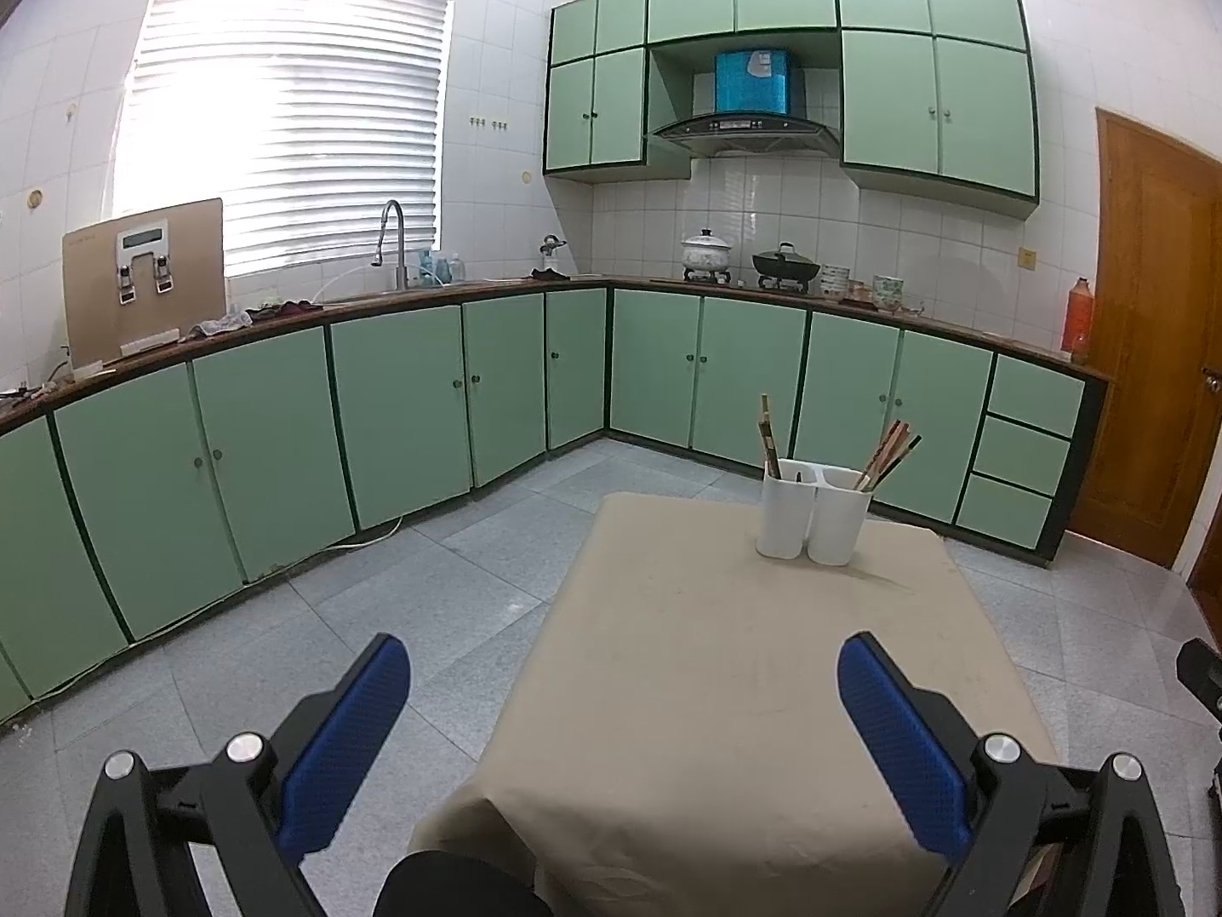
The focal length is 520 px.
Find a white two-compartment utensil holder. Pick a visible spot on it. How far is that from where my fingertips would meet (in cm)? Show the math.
Where the fingertips would meet: pixel (623, 632), depth ≈ 13.1 cm
White two-compartment utensil holder: pixel (789, 501), depth ≈ 67.4 cm
Forward = object depth - fingertip depth = 67.4 - 13.1 = 54.3 cm
Right of the fingertips ≈ 21.9 cm
Down from the fingertips ≈ -2.8 cm
Total distance = sqrt(forward^2 + right^2 + down^2) = sqrt(54.3^2 + 21.9^2 + (-2.8)^2) = 58.6 cm
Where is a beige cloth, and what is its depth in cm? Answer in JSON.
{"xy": [680, 777], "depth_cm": 39.5}
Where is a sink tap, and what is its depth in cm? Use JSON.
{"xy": [401, 277], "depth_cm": 183.9}
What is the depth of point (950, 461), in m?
1.69
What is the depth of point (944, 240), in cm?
182.5
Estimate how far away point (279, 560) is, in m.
1.34
